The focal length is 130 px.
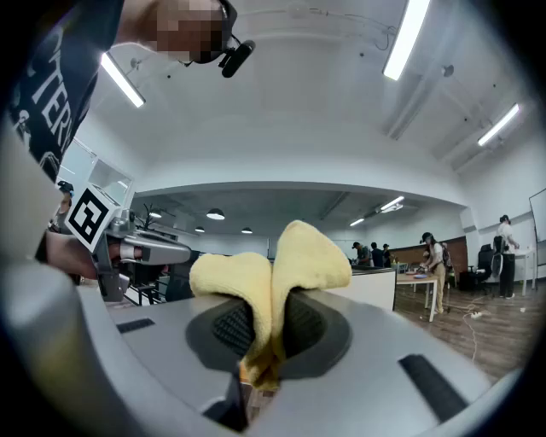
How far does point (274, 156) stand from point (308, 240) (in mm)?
1834

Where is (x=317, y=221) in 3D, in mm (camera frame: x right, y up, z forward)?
(1779, -143, 5165)

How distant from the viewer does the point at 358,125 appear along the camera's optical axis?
6.327 ft

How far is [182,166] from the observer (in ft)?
5.719

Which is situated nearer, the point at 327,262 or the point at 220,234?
the point at 327,262

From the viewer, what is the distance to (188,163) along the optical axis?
1743 millimetres

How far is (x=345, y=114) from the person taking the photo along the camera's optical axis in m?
1.855

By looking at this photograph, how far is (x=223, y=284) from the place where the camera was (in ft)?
0.241

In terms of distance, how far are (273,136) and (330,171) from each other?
102.4cm

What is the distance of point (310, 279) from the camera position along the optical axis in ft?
0.286

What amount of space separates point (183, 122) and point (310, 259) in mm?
3217

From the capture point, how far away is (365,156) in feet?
5.672

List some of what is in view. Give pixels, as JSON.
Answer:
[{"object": "cloth", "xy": [274, 274]}]

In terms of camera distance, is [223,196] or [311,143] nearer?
[311,143]

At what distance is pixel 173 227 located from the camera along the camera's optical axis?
4291mm

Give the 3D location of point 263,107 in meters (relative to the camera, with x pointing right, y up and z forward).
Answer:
(-0.206, 1.976, 1.870)

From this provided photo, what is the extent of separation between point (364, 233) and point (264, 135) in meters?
5.484

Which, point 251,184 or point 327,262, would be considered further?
point 251,184
